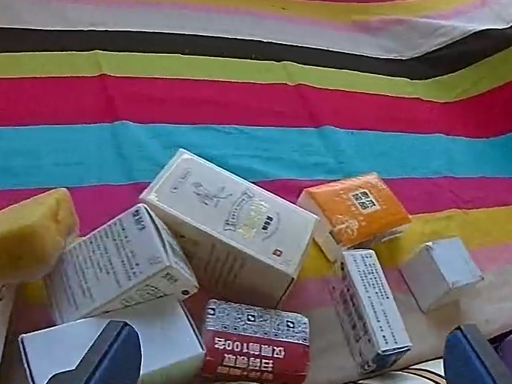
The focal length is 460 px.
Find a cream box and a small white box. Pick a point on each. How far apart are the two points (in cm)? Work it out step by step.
Cream box: at (235, 232), depth ≈ 24.7 cm
Small white box: at (441, 273), depth ≈ 30.3 cm
Gap in the image plane ≈ 13.8 cm
Depth gap = 30.3 − 24.7 = 5.6 cm
Distance = √(gap in the image plane² + depth gap²) = √(13.8² + 5.6²) = 14.9 cm
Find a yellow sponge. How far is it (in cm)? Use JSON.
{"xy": [21, 236], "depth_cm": 18.3}
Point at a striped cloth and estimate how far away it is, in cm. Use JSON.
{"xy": [180, 76], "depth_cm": 40.5}
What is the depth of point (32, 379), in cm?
16.7
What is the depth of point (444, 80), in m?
0.576
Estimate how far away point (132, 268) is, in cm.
20.1
